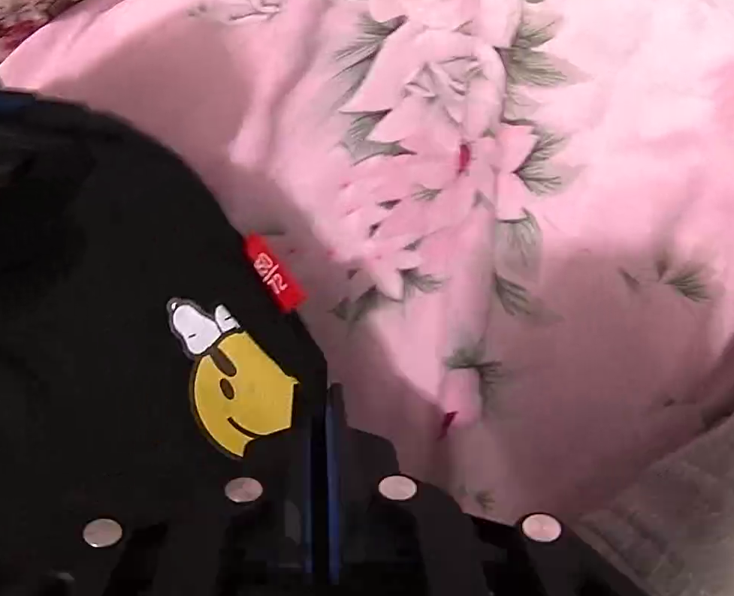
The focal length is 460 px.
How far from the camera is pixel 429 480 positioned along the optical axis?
14.6 cm

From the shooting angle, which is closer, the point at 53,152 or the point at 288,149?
the point at 53,152

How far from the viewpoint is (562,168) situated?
6.58 inches

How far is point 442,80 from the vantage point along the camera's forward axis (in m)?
0.179

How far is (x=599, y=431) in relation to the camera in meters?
0.147

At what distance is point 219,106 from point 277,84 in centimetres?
2.7

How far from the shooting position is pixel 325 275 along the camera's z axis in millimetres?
164

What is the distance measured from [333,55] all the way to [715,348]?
0.205 meters

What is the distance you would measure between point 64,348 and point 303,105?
134 millimetres

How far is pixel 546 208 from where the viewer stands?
16.4cm

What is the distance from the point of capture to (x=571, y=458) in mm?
145

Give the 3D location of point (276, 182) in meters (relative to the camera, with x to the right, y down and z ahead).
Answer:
(-0.035, -0.045, 0.174)

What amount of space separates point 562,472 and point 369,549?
10.4 cm

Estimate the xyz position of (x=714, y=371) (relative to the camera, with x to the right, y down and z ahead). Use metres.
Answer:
(0.141, 0.030, 0.146)

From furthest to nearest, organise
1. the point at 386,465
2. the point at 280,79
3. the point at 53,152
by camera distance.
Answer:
the point at 280,79 → the point at 53,152 → the point at 386,465

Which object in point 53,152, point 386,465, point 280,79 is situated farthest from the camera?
point 280,79

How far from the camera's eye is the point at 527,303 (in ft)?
0.516

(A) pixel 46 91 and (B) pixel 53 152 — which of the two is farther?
(A) pixel 46 91

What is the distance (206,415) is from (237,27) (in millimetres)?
180

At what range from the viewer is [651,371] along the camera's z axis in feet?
0.491

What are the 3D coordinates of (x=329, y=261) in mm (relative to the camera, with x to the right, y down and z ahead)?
(-13, -13, 166)

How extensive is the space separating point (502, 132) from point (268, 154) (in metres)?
0.094

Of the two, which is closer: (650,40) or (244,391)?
(244,391)
